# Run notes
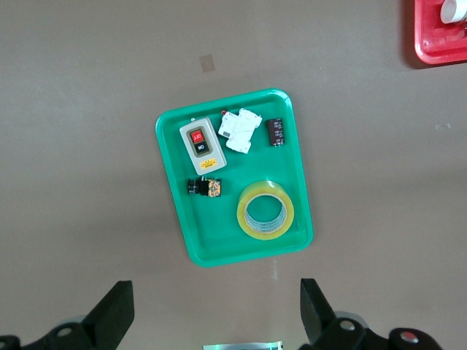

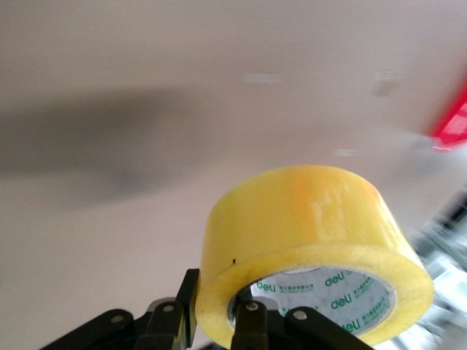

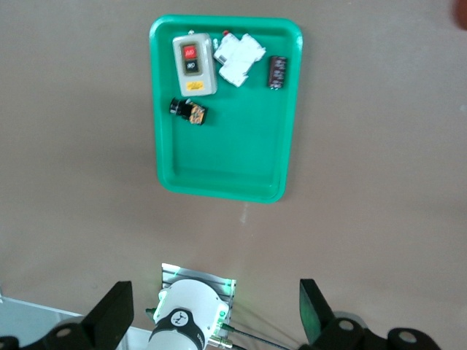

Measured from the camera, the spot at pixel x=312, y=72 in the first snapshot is 0.537 m away.
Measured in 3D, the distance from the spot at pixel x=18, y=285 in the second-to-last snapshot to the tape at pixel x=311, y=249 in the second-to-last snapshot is 0.336 m.
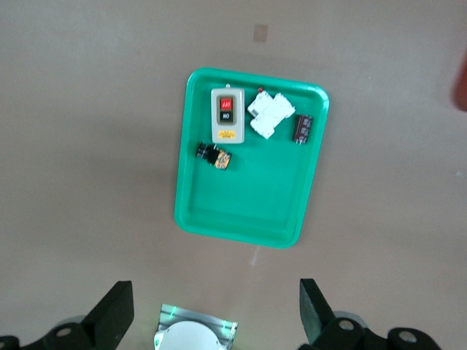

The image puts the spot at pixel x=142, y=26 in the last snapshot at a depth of 0.526 m.
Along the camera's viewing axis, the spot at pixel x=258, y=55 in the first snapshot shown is 0.533 m out.
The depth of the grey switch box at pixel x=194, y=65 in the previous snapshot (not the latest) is 0.478 m.
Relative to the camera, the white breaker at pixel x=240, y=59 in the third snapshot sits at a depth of 0.479 m.
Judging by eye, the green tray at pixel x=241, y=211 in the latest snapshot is 0.611 m from the camera.
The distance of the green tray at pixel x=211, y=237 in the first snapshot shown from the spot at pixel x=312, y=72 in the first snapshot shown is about 0.395 m.
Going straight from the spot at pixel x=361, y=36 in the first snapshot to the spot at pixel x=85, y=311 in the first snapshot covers 0.847 m.
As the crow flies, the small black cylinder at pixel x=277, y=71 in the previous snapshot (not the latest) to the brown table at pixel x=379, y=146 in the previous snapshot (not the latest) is 0.235 m.
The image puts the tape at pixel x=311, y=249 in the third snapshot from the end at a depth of 0.101 m.
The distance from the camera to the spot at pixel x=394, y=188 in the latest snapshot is 0.567 m.
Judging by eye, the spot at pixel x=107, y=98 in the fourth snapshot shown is 0.569 m from the camera.
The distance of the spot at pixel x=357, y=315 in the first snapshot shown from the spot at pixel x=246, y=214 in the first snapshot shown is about 0.365 m.
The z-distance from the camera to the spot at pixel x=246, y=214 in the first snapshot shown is 0.584 m.
